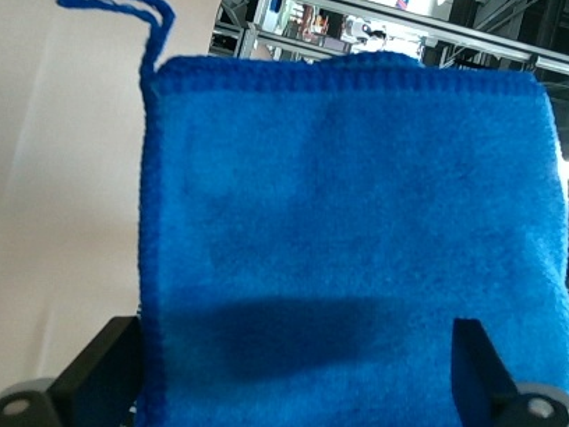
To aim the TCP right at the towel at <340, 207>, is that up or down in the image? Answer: Up.
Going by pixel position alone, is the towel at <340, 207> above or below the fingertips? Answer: Above.
